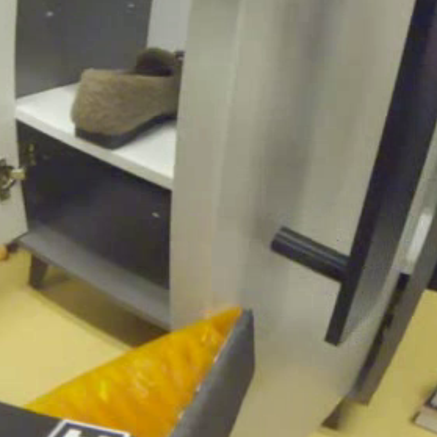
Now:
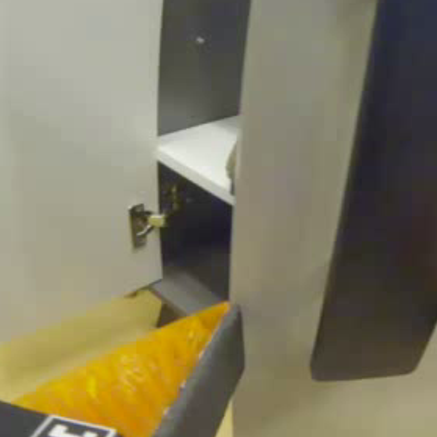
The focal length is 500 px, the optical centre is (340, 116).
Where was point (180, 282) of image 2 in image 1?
[47, 237]
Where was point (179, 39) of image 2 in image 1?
[31, 14]
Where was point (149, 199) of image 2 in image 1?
[10, 155]
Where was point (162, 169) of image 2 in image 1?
[22, 128]
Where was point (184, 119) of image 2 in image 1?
[37, 84]
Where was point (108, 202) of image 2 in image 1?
out of view
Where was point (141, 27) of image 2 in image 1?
[1, 3]
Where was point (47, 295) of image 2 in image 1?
out of view
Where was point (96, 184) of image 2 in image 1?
out of view
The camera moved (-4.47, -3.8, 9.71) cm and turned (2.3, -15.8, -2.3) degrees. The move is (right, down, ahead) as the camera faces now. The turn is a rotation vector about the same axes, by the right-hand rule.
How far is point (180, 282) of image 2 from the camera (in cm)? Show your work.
Same point in image 1: (47, 237)
Lens distortion: too large to triangulate
Estimated depth ~ 57.9 cm
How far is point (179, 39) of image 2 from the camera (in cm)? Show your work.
Same point in image 1: (31, 14)
Lens distortion: too large to triangulate
Estimated depth ~ 49.5 cm
